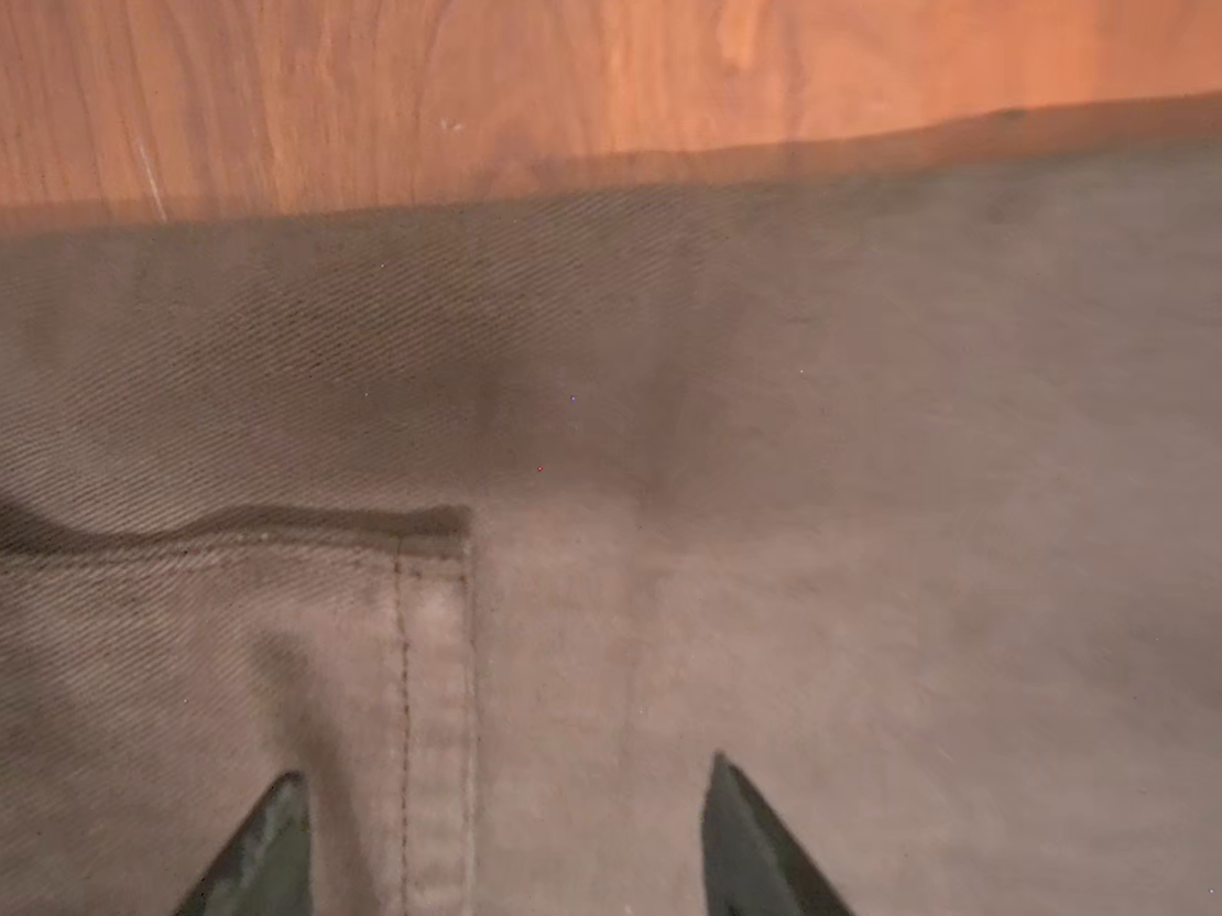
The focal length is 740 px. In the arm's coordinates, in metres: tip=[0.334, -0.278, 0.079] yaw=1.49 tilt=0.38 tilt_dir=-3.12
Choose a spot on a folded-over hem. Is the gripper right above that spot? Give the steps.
Folded-over hem: pixel (435, 668)
Where the gripper would land: (516, 610)
Offset right in the picture ~ -0.016 m
Offset up in the picture ~ -0.008 m
Picture right, in the arm's axes = (cos(yaw), sin(yaw)) = (cos(1.49), sin(1.49)) = (0.081, 0.997)
Picture up, in the arm's axes = (-sin(yaw), cos(yaw)) = (-0.997, 0.081)
Move = offset right * picture right + offset up * picture up = -0.016 * (0.081, 0.997) + (-0.008) * (-0.997, 0.081) = (0.007, -0.017) m
Target = tip + move = (0.334, -0.278) + (0.007, -0.017) = (0.341, -0.295) m
Length of the move = sqrt(0.007**2 + (-0.017)**2) = 0.018 m
Lined up (within 0.02 m)? 0.018 < 0.02, so yes
